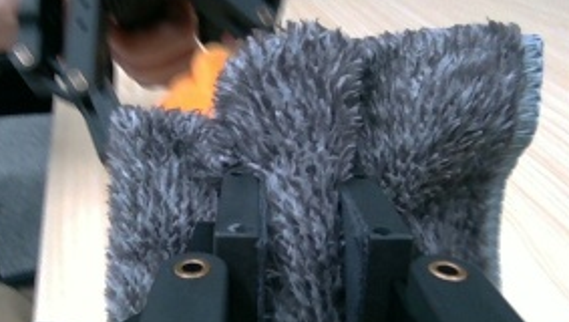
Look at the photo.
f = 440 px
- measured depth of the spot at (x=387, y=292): 0.076 meters
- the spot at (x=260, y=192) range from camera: 0.086 meters
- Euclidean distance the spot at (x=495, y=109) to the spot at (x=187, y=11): 0.166 meters
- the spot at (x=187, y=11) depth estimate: 0.217 meters
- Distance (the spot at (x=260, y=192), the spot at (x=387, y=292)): 0.030 meters
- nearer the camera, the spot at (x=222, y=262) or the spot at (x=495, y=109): the spot at (x=222, y=262)
